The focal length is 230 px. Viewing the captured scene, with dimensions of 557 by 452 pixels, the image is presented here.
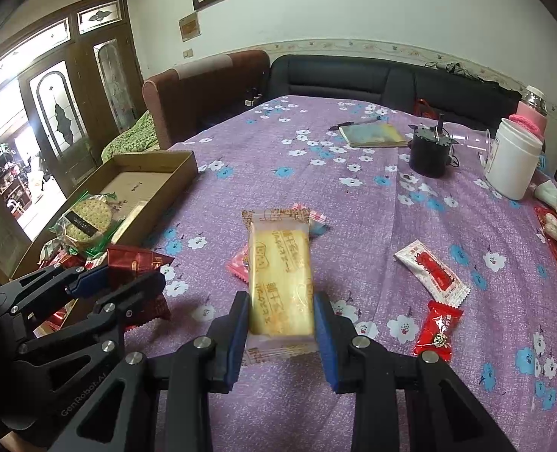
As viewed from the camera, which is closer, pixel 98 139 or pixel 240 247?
pixel 240 247

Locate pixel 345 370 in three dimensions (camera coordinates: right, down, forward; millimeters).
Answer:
(23, 48, 65)

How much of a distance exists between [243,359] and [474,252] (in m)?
0.227

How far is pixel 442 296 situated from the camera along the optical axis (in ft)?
0.472

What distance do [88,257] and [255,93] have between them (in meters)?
1.569

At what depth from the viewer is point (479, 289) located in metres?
0.140

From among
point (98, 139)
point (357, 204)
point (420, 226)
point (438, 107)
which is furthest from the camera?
point (98, 139)

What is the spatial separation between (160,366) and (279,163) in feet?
0.959

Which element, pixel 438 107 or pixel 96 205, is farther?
pixel 438 107

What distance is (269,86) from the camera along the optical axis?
1.407 m

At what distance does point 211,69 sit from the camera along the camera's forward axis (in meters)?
1.166

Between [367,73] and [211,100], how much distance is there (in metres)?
0.956

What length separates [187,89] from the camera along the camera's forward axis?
3.633 feet

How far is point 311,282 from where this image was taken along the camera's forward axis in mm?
123

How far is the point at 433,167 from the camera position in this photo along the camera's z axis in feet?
0.845

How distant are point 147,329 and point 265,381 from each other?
10.8 centimetres

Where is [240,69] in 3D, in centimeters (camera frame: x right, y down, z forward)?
(-26.4, -109.6, 133.9)

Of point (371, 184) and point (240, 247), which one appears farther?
point (371, 184)

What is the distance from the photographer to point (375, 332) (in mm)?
142

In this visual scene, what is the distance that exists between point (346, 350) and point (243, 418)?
9.6 cm

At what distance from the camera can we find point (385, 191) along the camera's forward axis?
0.808 ft

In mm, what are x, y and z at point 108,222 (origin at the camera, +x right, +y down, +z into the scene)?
(-210, -7, 231)

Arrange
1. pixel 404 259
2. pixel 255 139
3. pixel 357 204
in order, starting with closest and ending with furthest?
pixel 404 259 → pixel 357 204 → pixel 255 139
